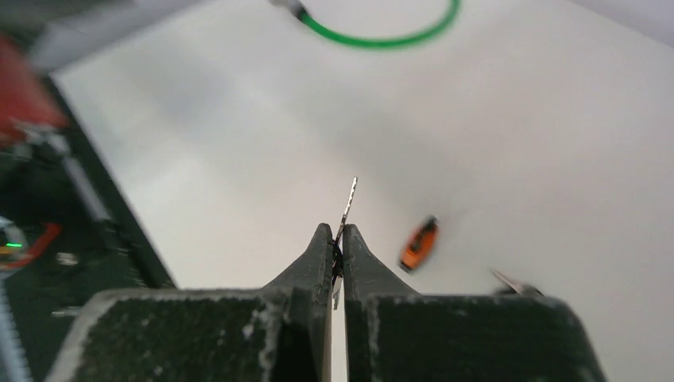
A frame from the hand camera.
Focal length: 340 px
Guess how far the surface at 643,326 is from the lens. Answer in cm.
30.9

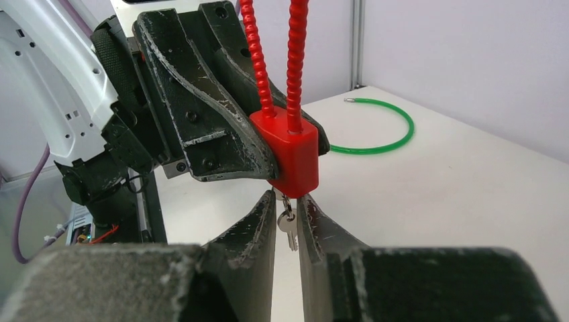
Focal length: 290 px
Guess how far the surface at 88,176 is from the lens. Answer in cm.
41.9

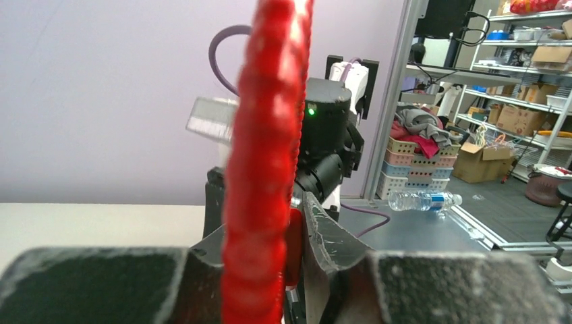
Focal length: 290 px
Guess how far the surface at 481,198 is from the lens. Answer in cm.
290.4

